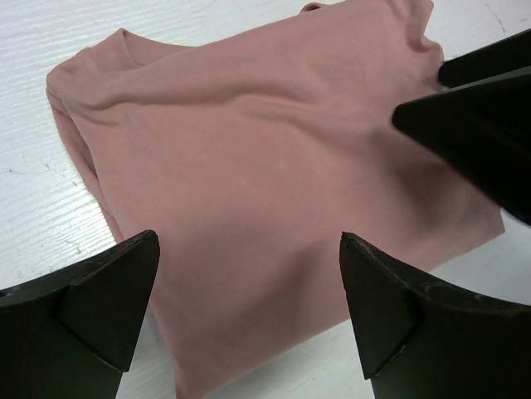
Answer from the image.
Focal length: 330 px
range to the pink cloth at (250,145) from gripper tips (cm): 7
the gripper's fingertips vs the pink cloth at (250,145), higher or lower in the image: lower
